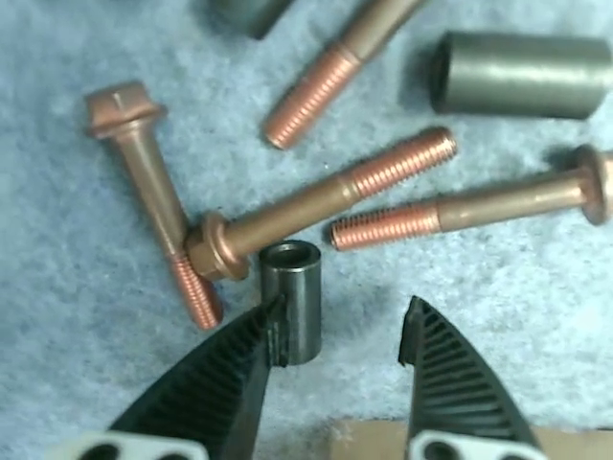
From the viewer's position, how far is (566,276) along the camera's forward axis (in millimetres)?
127

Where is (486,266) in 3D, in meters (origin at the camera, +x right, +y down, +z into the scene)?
(0.049, 0.011, 0.127)

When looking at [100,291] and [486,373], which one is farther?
[100,291]

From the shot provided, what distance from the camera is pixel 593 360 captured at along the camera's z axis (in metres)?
0.139

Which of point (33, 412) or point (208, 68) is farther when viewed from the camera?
point (33, 412)

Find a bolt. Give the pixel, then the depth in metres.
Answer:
(317,203), 0.112 metres

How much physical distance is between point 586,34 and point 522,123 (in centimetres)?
2.3

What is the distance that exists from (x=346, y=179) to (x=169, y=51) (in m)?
0.054

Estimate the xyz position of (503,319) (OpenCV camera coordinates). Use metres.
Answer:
(0.058, 0.028, 0.135)

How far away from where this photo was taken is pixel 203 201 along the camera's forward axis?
124 mm

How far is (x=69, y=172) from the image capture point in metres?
0.122

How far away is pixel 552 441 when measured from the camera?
145mm

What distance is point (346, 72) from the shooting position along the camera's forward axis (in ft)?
0.325

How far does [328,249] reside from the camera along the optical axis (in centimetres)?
12.7

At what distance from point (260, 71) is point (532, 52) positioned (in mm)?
61

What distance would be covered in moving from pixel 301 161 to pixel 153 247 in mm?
53

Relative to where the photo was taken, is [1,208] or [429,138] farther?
[1,208]

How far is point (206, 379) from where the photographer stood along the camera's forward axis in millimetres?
92
